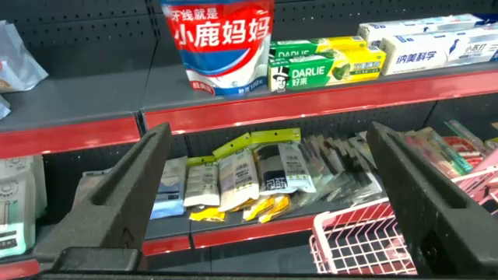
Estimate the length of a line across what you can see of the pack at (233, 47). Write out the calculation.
Physical span: about 13.1 cm
Endpoints: (177, 47), (268, 47)
Span in pixels = 268 - 177 = 91 px
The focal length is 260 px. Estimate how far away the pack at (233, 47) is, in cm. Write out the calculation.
Depth = focal length * physical span / span in pixels = 260 * 13.1 / 91 = 37.4 cm
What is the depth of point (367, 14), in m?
0.648
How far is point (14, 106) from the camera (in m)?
0.420
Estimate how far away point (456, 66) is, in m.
0.455
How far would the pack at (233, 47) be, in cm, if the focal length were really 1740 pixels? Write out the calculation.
Depth = focal length * physical span / span in pixels = 1740 * 13.1 / 91 = 250.5 cm
